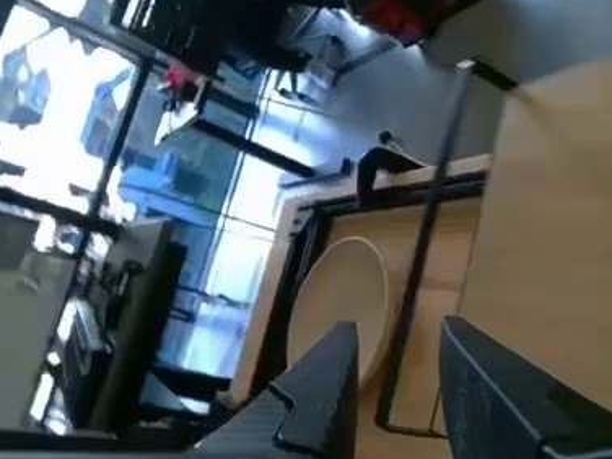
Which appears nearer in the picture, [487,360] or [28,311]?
[487,360]

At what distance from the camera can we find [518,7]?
6.371 feet

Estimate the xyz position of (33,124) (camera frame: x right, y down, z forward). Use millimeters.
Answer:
(-1668, -642, 3395)

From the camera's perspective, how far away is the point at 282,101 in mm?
3615

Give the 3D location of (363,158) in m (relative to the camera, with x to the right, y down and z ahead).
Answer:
(0.072, -0.086, 0.649)

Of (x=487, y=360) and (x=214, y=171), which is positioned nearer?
(x=487, y=360)

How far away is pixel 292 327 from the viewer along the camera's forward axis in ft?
2.283

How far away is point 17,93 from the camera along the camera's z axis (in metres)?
3.353

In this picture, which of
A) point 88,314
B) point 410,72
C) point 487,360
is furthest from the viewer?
point 410,72

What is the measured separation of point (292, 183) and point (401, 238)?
2.616m

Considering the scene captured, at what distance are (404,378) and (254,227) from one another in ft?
9.443

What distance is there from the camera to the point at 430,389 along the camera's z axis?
0.480 m

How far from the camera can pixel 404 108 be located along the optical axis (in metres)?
2.400

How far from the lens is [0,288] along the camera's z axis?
2.956 m

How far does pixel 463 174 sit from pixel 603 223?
0.989 feet

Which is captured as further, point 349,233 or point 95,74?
point 95,74

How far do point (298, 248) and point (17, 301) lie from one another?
8.976 ft

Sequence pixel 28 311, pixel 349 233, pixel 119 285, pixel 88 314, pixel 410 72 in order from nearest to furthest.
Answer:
pixel 349 233, pixel 119 285, pixel 88 314, pixel 410 72, pixel 28 311

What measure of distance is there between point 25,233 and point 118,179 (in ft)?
8.560

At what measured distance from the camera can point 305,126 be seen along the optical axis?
3.368 m

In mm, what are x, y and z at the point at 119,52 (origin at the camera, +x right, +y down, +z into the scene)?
(-1196, -1139, 3551)

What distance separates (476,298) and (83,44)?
3723mm

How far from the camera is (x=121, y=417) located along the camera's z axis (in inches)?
37.00
